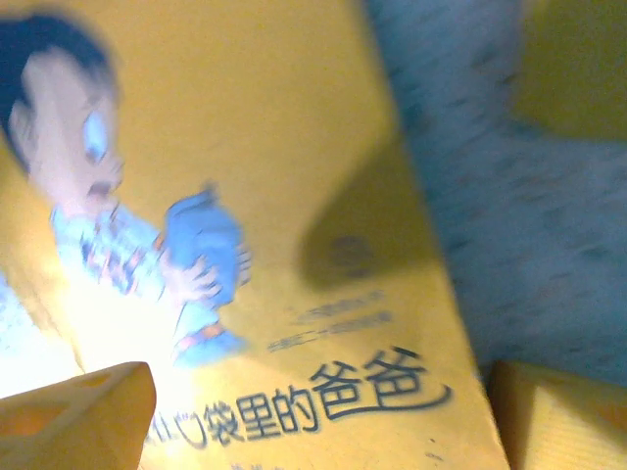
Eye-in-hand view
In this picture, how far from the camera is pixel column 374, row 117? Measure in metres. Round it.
0.08

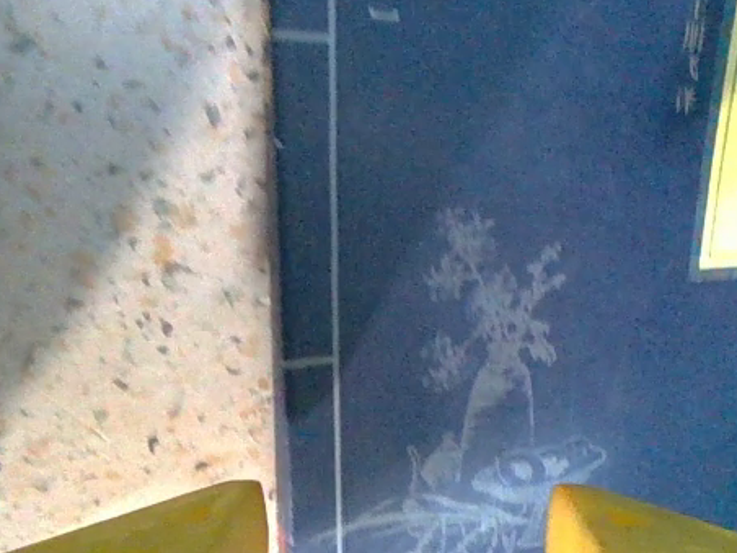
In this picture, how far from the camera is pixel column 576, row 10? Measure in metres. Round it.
0.11

